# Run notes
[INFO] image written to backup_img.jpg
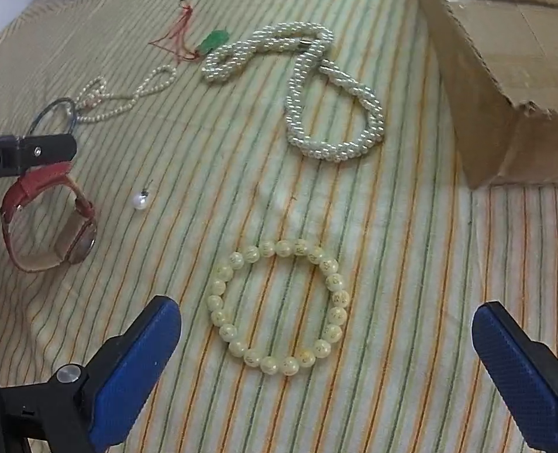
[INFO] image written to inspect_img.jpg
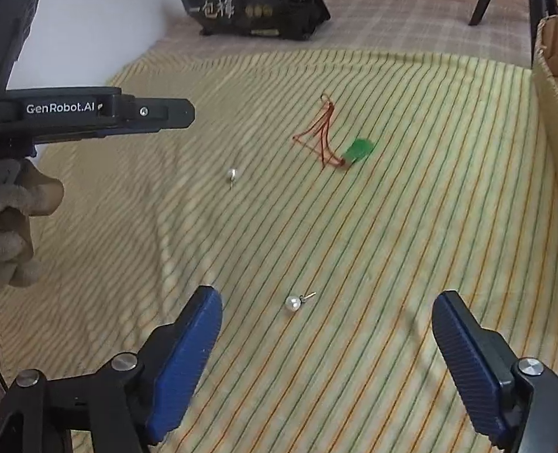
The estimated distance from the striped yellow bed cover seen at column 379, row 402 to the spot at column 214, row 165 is twenty-three centimetres.
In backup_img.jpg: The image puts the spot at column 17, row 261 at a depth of sixteen centimetres.
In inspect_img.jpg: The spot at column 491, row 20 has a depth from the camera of thirty-three centimetres.
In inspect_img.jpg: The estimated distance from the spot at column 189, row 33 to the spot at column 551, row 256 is sixty centimetres.
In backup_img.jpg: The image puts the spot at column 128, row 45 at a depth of twenty-six centimetres.
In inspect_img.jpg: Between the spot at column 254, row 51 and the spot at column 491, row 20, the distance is thirty-one centimetres.
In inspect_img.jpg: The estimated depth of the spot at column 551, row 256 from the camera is seventeen centimetres.
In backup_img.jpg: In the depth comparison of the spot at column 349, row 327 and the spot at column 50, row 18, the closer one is the spot at column 349, row 327.
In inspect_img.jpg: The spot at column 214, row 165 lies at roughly thirty-one centimetres from the camera.
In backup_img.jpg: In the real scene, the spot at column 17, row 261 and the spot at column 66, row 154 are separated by eight centimetres, point to point.
